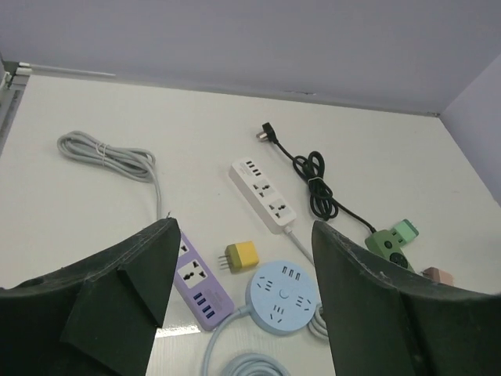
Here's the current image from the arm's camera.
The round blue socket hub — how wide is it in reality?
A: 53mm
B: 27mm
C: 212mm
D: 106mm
D: 106mm
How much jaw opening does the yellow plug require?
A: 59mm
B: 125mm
A: 59mm
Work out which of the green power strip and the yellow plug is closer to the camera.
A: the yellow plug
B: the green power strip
A: the yellow plug
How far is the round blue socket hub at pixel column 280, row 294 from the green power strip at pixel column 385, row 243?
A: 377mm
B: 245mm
B: 245mm
